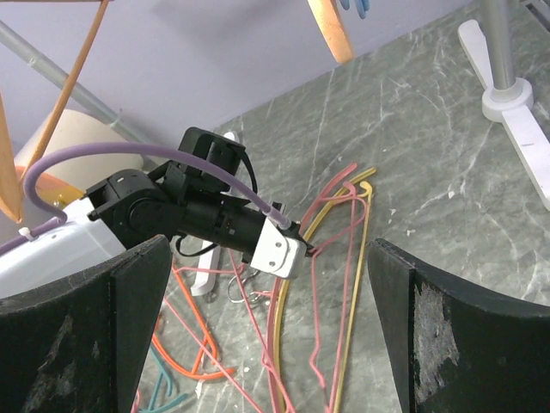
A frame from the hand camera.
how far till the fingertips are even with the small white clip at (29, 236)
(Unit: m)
0.093
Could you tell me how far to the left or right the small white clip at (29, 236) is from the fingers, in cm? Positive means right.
-23.4
